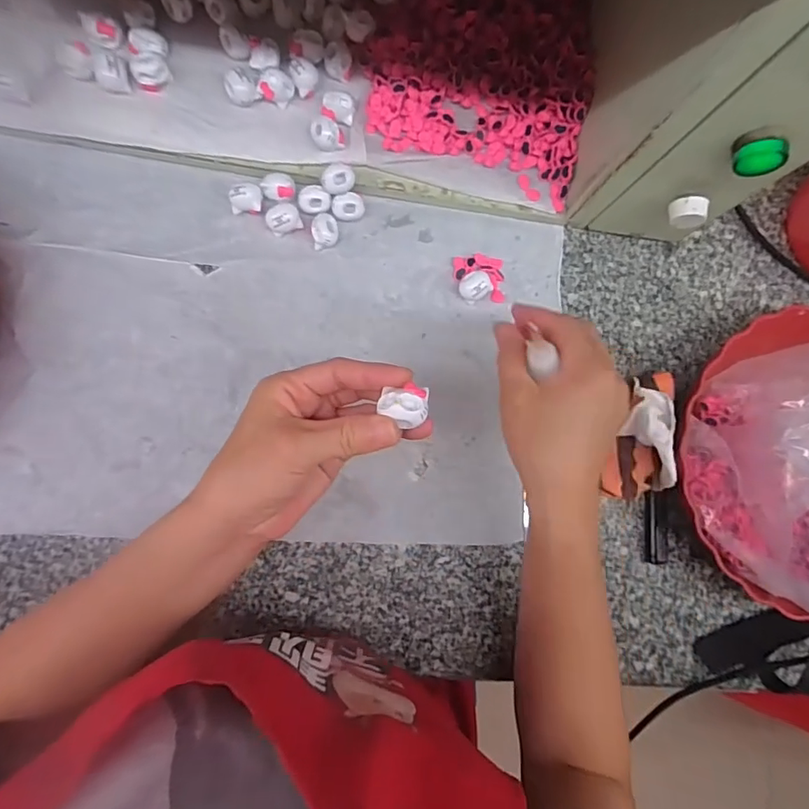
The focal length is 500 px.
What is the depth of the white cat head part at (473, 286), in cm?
40.9
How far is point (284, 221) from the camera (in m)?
0.39
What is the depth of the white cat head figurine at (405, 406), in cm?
25.4
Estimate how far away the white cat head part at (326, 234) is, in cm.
39.5
